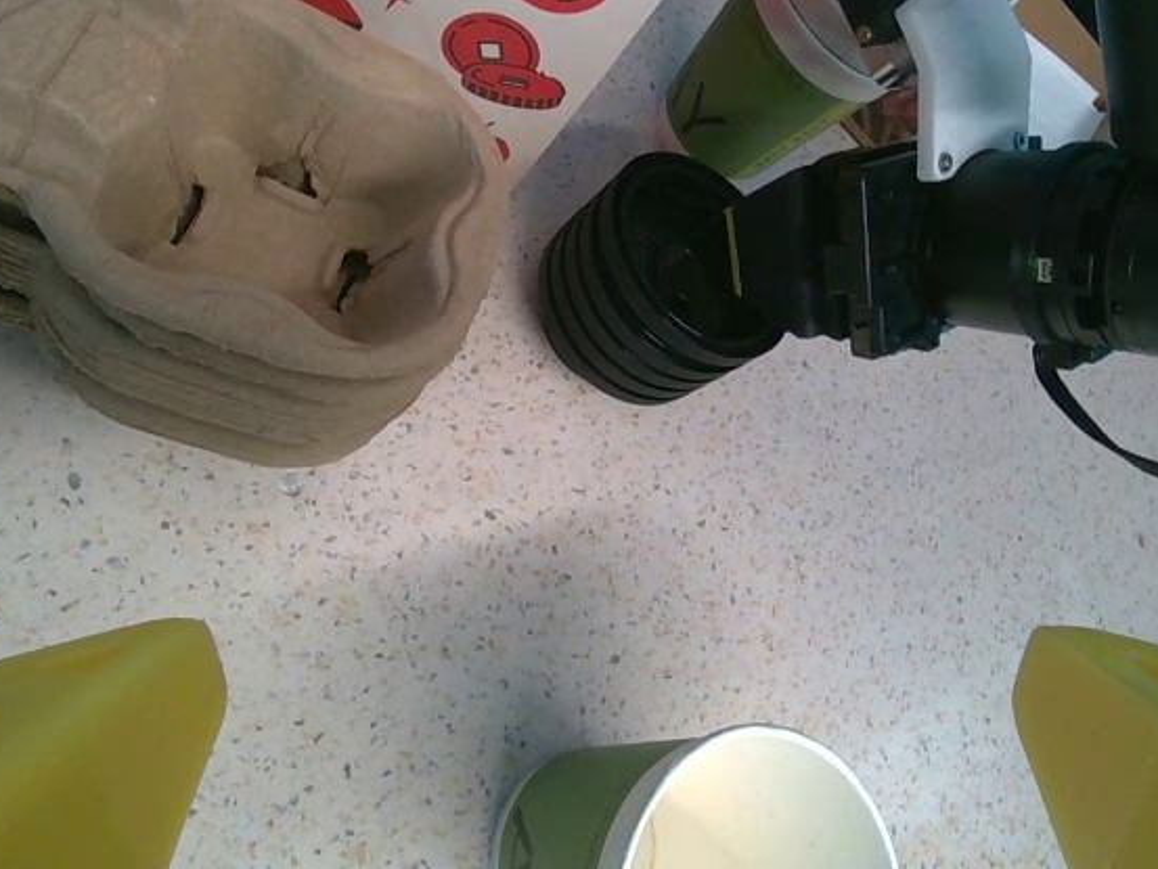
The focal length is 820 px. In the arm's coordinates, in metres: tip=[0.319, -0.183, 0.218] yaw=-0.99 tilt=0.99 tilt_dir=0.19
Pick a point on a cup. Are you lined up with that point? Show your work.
Cup: at (742, 796)
Going straight down, the gripper lands at: (296, 696)
Offset right in the picture ≈ 0.121 m
Offset up in the picture ≈ -0.028 m
Picture right, in the arm's axes = (cos(yaw), sin(yaw)) = (cos(-0.99), sin(-0.99)) = (0.549, -0.836)
Picture up, in the arm's axes = (-sin(yaw), cos(yaw)) = (0.836, 0.549)
Move = offset right * picture right + offset up * picture up = 0.121 * (0.549, -0.836) + (-0.028) * (0.836, 0.549) = (0.043, -0.117) m
New position = tip + move = (0.319, -0.183) + (0.043, -0.117) = (0.362, -0.300) m
Distance to move = sqrt(0.043^2 + (-0.117)^2) = 0.125 m
Lined up (within 0.02 m)? 0.125 >= 0.02, so no
